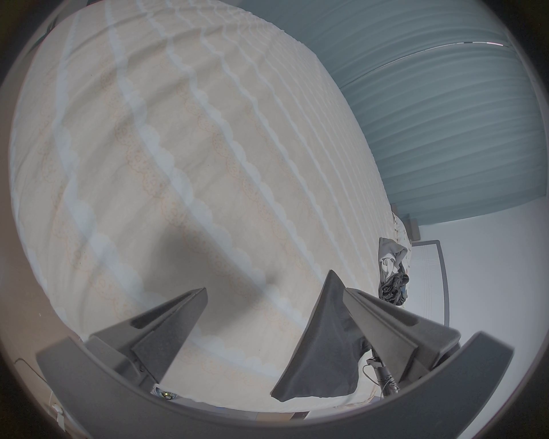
The real-world distance between point [395, 258] and point [274, 134] is approximately 67.9 centimeters.
By my estimate, point [178, 145] is 11.1 centimeters from the camera.
The Euclidean distance from point [362, 117] to point [308, 257] measures 153.7 centimeters.
The distance from the camera to point [284, 354] comes out to 14.8 centimeters.
Along the camera's viewing axis, point [307, 181] is 23.7 centimeters out.
Measured point to point, point [178, 145] and point [284, 354] are 26.2 centimeters apart.
The distance from the camera to point [395, 258] comes out to 51.4 centimeters.
